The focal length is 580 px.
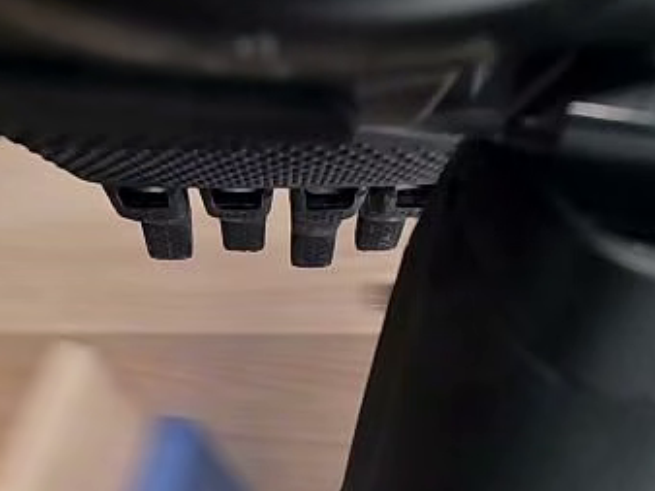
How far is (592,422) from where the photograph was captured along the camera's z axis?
4.6 cm

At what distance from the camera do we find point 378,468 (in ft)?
0.191

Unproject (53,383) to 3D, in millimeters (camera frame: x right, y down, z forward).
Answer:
(-201, 99, 402)

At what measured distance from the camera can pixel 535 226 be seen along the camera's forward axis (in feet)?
0.154

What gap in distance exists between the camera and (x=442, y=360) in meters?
0.052

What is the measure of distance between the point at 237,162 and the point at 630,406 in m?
0.058

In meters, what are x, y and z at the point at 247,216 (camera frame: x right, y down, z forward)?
(-0.020, -0.007, 0.148)

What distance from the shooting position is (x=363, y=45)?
4.9 centimetres

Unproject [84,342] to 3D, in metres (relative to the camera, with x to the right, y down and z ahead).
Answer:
(-0.187, 0.073, 0.430)

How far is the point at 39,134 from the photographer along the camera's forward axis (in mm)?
61

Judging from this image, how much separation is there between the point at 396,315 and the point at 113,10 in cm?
3.6

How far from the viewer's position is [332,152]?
7.7 cm

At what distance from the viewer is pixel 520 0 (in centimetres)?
4.7

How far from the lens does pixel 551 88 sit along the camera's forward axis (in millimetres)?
52
